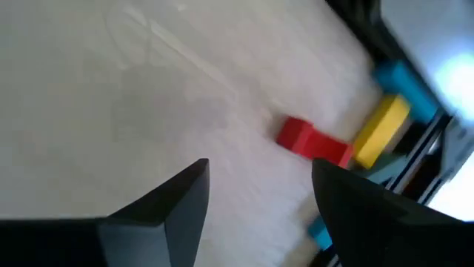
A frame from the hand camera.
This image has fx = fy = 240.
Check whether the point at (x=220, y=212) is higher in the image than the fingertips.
No
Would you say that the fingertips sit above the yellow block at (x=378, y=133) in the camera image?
No
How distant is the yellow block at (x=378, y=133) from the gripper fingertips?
19.9 cm
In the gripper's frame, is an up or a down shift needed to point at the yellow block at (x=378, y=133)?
Down
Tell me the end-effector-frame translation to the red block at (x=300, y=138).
Right by 4.5 cm, down by 2.2 cm and forward by 10.0 cm
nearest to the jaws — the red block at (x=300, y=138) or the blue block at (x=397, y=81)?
The red block
